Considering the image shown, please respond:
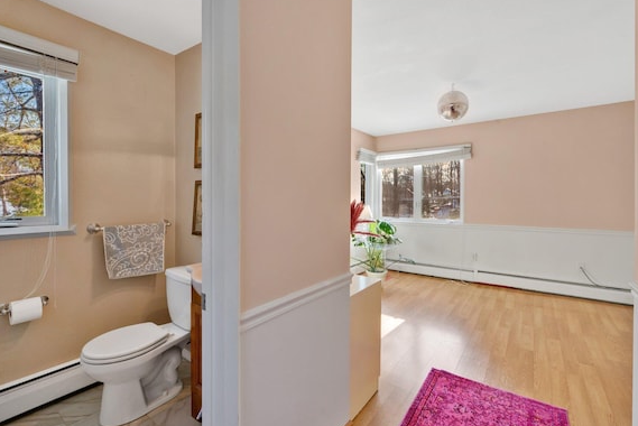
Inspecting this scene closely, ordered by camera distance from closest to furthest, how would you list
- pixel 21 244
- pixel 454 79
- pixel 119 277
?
pixel 21 244
pixel 119 277
pixel 454 79

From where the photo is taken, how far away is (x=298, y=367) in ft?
3.88

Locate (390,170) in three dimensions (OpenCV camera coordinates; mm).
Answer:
(1247, -732, 4808)

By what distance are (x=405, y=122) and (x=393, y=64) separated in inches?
72.1

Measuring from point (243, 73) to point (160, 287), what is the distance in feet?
6.25

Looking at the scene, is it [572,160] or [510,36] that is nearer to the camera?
[510,36]

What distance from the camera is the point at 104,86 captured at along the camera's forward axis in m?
1.90

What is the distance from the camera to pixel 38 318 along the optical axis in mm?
1697

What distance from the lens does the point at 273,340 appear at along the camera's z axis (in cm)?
108

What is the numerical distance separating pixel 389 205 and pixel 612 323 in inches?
117

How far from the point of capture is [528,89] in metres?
2.71

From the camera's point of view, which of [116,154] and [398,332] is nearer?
[116,154]

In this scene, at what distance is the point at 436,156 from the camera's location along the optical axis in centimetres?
421

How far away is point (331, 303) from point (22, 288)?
174 cm

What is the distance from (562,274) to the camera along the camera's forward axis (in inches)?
135

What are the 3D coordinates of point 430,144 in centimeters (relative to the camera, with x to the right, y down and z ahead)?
(173, -107, 429)

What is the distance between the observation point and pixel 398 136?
4604 mm

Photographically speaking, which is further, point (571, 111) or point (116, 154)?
point (571, 111)

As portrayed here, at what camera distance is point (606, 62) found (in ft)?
7.05

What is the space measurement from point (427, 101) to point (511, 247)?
226 centimetres

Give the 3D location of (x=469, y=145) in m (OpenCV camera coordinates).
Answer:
(2.15, -0.97, 3.94)

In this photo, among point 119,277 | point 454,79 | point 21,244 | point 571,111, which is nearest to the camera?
point 21,244

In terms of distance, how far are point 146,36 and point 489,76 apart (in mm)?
2767
